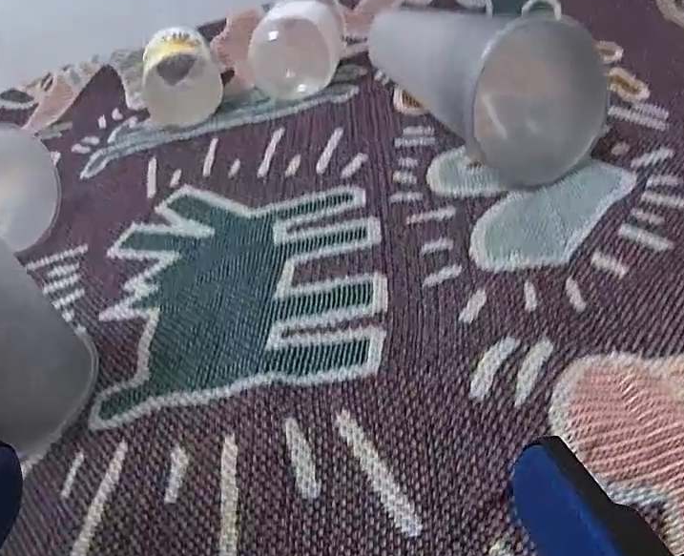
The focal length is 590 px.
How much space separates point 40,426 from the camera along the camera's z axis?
222 millimetres

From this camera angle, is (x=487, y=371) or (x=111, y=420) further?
(x=111, y=420)

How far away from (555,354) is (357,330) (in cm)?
8.1

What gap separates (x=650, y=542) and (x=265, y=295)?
20.8 cm

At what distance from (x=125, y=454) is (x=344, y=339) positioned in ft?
0.320

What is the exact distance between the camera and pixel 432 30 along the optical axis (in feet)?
1.018

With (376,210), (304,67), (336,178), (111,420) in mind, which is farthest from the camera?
(304,67)

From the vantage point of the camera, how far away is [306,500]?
0.185 metres

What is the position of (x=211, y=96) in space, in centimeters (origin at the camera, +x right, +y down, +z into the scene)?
(-9.8, -14.0, 43.1)

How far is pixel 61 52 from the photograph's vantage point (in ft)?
5.556

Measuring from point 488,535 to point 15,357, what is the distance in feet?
0.616

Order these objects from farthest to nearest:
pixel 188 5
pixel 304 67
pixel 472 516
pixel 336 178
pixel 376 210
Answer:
pixel 188 5
pixel 304 67
pixel 336 178
pixel 376 210
pixel 472 516

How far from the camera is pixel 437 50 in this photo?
29.5 cm

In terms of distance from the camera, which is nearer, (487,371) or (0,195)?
(487,371)

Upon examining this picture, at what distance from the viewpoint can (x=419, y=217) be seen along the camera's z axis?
288 millimetres

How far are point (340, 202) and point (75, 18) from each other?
1.753 m

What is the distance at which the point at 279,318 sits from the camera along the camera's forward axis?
25.0cm

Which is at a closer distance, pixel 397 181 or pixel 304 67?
pixel 397 181

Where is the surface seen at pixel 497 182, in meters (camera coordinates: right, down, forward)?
(0.080, -0.048, 0.292)

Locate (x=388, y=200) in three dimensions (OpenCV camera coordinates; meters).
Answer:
(0.025, -0.040, 0.306)

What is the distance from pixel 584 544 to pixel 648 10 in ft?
1.687

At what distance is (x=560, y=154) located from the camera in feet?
0.920

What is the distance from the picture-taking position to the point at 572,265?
0.236 m
